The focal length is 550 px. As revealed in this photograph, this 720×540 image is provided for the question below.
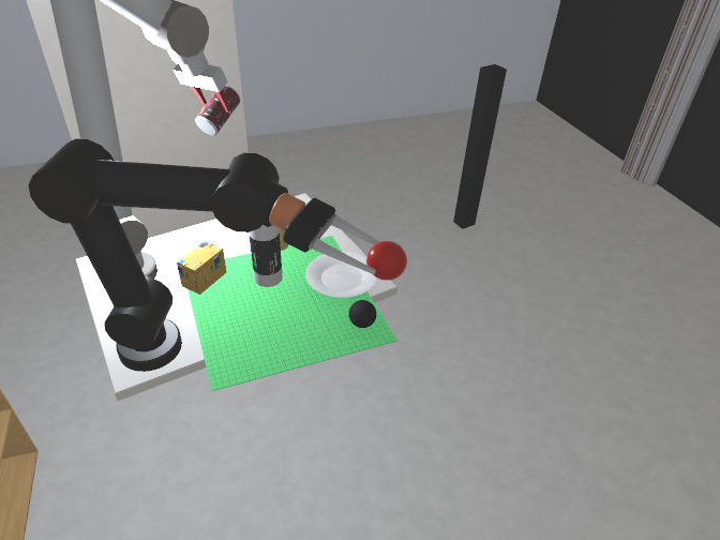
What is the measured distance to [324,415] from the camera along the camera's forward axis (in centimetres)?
224.8

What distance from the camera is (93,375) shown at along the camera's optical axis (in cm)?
234.5

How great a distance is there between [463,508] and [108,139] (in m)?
1.67

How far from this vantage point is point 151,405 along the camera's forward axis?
2.24m

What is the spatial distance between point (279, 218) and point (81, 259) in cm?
78.5

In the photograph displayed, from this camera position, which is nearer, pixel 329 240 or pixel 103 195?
pixel 103 195

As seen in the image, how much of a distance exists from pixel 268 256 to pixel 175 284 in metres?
0.28

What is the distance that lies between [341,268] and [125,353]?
0.59 metres

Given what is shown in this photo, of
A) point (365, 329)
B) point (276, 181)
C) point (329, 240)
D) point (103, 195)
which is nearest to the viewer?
point (103, 195)

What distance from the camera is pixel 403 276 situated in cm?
295.1

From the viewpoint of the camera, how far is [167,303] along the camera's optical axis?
3.882 feet

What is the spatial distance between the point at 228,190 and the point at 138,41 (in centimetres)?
174.8

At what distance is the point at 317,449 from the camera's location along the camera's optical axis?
212.4cm

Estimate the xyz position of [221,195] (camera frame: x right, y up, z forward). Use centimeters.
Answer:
(-25.7, 13.8, 99.3)

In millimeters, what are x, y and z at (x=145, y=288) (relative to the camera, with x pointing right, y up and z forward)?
(-450, -39, 1111)

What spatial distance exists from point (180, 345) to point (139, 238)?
0.30 m

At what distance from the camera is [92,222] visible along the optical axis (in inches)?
38.20

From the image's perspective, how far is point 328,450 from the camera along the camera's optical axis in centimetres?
212.3

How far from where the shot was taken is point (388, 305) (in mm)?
2772

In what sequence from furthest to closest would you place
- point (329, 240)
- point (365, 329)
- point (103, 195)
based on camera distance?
point (329, 240) > point (365, 329) > point (103, 195)

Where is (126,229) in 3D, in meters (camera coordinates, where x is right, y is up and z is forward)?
(-0.569, 0.098, 1.292)

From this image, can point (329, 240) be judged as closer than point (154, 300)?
No
